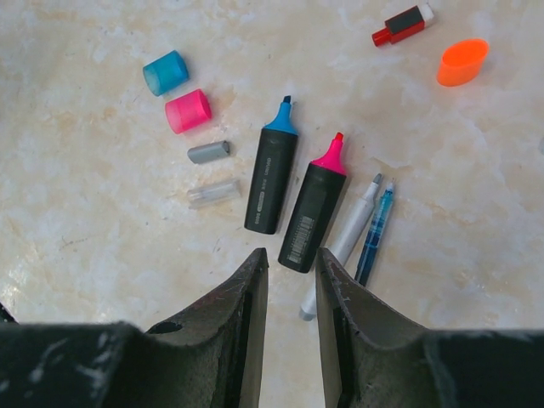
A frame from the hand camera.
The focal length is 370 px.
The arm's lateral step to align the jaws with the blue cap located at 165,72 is 10 cm to the left.
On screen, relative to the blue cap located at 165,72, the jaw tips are lower.
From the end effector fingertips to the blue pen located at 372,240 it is 11 cm.
